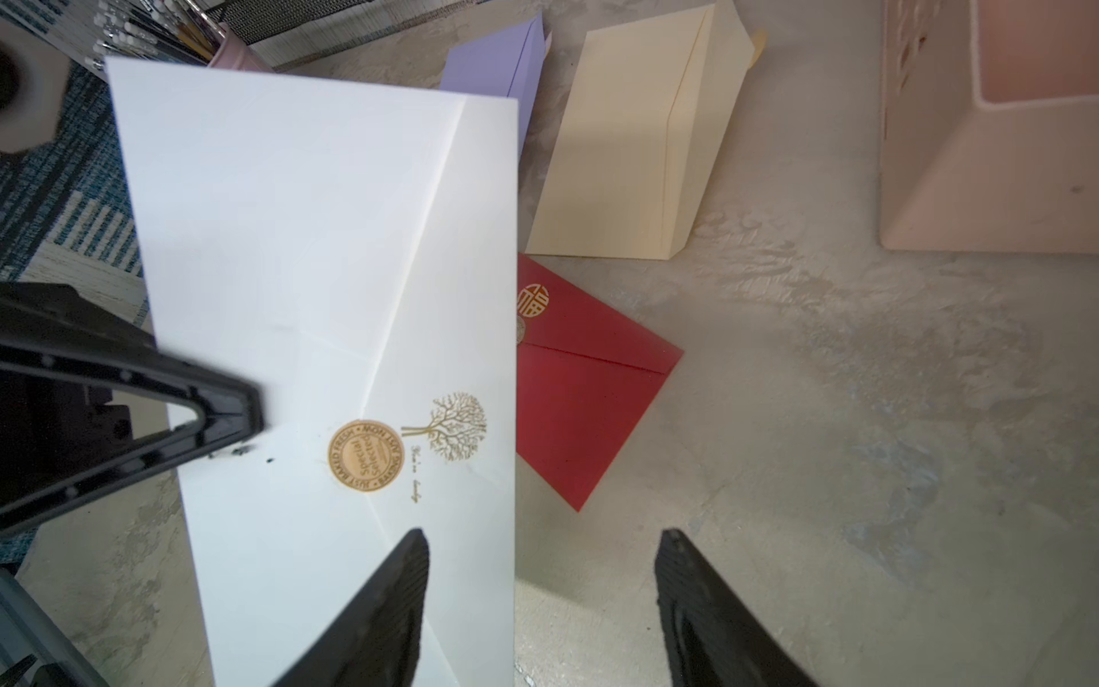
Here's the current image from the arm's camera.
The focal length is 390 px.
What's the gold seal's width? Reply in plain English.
Around 2.7 cm, I'd say.
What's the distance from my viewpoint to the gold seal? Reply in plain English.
It's roughly 14.7 cm from the lens.
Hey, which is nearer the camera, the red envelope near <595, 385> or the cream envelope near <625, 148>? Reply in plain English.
The red envelope is in front.
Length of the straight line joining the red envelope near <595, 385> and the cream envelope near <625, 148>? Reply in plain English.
I'd say 18.0 cm.
